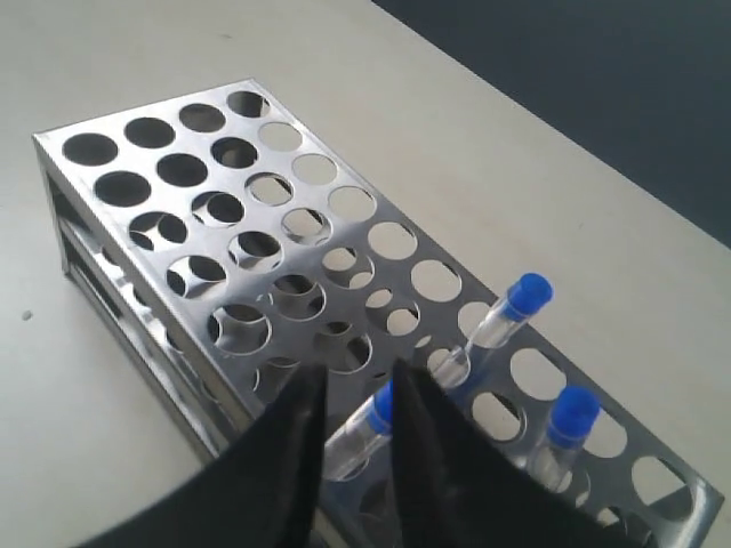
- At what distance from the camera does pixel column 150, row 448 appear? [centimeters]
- 24.3 centimetres
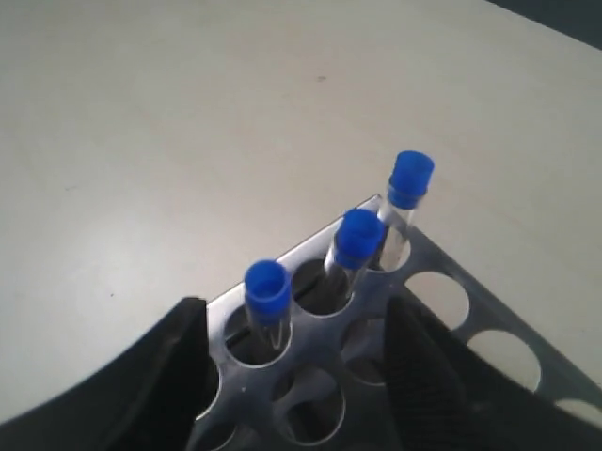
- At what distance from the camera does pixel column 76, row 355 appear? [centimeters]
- 23.8 centimetres
